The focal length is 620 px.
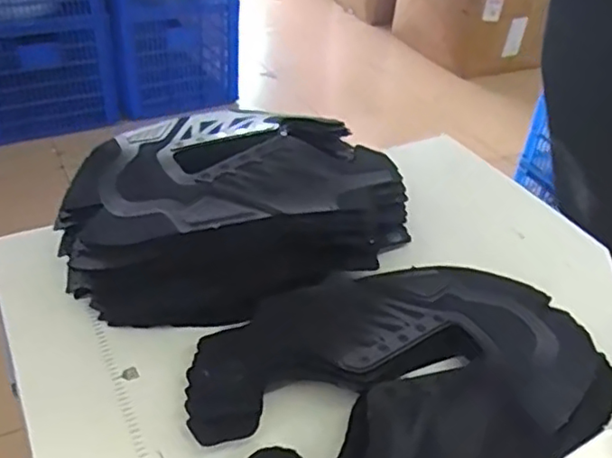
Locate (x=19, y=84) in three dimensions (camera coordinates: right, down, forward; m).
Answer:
(-0.993, -0.502, 2.150)

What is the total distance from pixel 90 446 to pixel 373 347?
8.53 inches

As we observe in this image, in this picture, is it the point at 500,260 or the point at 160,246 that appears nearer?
the point at 160,246

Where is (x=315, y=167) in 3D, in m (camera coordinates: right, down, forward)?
(0.009, -0.056, 0.566)

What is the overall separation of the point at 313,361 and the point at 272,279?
88mm

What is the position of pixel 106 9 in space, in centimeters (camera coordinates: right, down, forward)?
(-72.4, -79.9, 225.8)

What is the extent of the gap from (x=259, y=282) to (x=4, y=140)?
2.021 meters

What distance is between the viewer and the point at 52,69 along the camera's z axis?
2.204 metres

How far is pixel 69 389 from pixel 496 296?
0.355m

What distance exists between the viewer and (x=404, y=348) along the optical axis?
1.544ft

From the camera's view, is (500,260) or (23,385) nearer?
(23,385)

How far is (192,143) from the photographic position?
0.575m

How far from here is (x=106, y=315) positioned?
0.502m

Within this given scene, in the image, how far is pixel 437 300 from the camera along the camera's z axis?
50.8 cm

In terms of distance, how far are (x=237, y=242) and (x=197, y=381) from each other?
113 millimetres

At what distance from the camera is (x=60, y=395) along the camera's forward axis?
48.0 cm

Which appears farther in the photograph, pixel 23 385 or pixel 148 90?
pixel 148 90

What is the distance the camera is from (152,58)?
2.476m

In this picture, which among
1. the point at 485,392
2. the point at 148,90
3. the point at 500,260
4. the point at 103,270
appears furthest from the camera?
the point at 148,90

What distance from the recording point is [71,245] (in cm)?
51.3

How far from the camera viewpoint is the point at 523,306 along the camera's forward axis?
20.44 inches

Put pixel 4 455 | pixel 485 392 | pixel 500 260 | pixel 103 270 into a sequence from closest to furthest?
1. pixel 485 392
2. pixel 103 270
3. pixel 500 260
4. pixel 4 455

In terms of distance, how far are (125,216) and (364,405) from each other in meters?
0.241
